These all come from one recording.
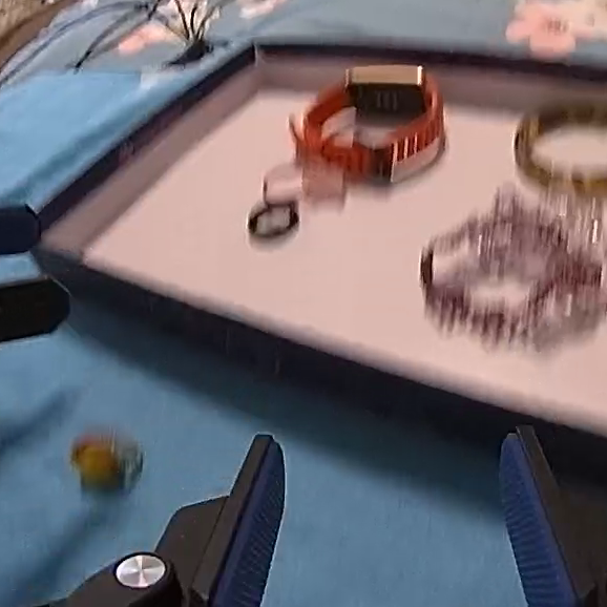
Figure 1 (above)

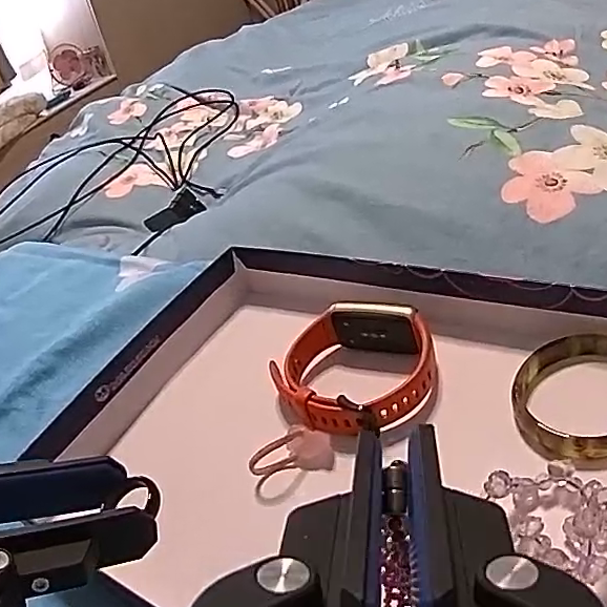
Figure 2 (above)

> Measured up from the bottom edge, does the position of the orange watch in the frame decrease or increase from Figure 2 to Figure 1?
increase
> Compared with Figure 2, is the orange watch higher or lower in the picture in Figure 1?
higher
